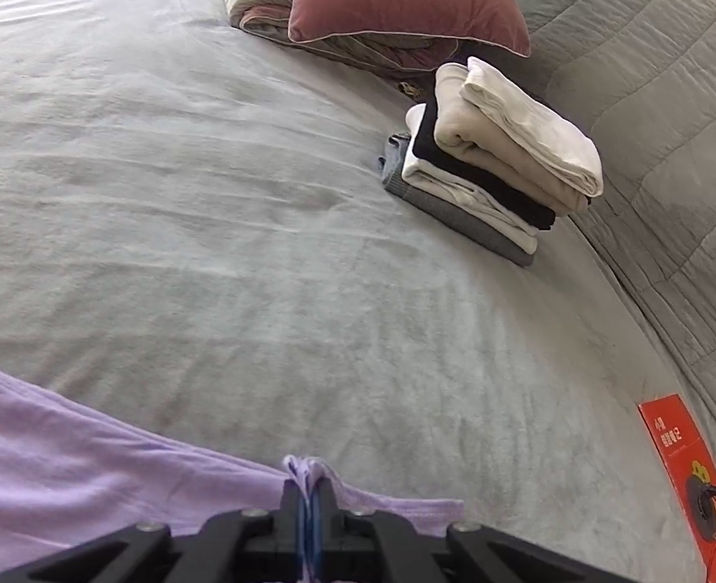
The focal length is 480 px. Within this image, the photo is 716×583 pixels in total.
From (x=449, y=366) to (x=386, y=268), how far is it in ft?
0.314

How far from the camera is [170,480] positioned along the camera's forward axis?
0.168 m

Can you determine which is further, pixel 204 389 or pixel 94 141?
pixel 94 141

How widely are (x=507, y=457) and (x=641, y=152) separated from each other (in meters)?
0.660

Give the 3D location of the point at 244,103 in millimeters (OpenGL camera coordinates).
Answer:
(-119, 213, -499)

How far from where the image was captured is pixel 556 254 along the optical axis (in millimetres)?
629

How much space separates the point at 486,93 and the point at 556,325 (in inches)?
9.69

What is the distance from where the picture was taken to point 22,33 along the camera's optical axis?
1.385ft

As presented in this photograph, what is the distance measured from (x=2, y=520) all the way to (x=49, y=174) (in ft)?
0.768

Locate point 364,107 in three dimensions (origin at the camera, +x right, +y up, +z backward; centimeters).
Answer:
(1.5, 27.7, -68.5)

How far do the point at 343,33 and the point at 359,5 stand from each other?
63 millimetres

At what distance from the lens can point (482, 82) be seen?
431 mm

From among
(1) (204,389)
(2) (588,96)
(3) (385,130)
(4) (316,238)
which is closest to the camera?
(1) (204,389)

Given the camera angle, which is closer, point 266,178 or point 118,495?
point 118,495

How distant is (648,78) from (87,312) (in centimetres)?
94.1

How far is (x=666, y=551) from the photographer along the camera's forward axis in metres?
0.310

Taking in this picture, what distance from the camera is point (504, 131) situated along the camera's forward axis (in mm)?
453

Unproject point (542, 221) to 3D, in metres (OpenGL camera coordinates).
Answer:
(0.209, 0.084, -0.516)

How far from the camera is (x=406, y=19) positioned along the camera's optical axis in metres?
0.699

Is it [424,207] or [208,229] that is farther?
[424,207]

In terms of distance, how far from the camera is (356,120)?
0.621 meters

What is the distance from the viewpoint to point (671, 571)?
295 millimetres

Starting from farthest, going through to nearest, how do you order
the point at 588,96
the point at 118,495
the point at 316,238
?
the point at 588,96, the point at 316,238, the point at 118,495
